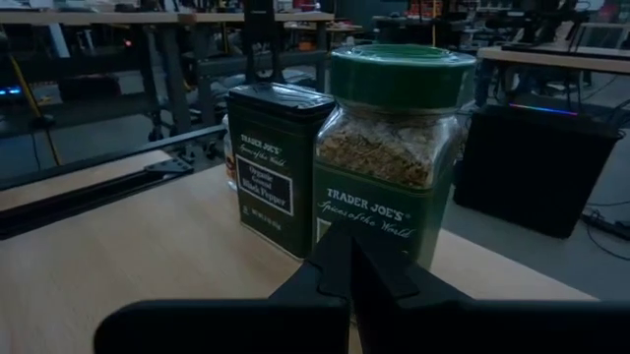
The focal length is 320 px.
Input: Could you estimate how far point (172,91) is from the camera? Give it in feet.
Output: 7.3 feet
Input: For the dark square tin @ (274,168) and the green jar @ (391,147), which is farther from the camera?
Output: the dark square tin
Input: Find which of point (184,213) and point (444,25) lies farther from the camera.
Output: point (444,25)
